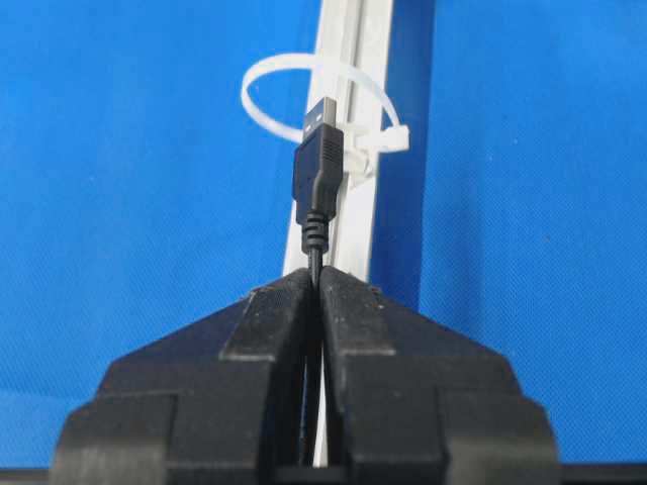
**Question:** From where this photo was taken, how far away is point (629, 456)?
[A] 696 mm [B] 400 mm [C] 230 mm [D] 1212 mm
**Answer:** [C]

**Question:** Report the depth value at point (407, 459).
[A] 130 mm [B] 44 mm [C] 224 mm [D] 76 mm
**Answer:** [D]

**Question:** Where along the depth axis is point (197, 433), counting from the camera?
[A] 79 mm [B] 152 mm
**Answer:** [A]

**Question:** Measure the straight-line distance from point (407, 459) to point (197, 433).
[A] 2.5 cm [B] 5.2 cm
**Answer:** [A]

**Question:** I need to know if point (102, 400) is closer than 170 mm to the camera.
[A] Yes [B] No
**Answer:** [A]

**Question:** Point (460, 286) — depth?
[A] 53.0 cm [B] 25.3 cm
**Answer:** [B]

